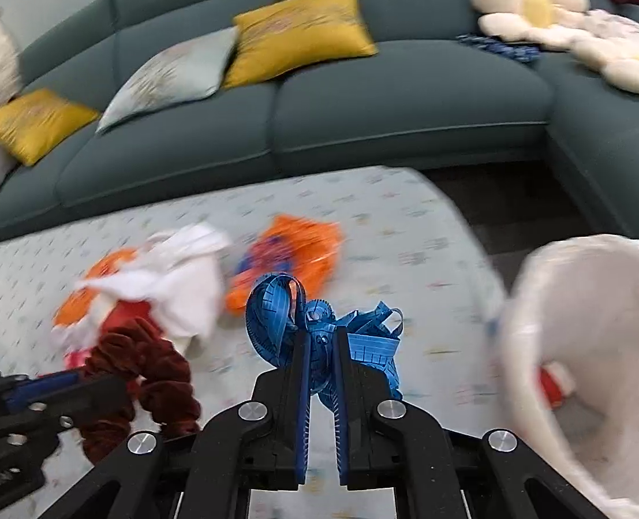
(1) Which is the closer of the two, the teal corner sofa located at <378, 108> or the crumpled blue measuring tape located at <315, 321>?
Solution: The crumpled blue measuring tape.
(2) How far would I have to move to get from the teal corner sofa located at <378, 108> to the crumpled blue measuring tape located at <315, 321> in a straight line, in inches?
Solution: ~28.6 inches.
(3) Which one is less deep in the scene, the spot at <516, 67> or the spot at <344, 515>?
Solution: The spot at <344, 515>.
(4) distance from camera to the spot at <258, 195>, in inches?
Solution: ~17.4 inches.
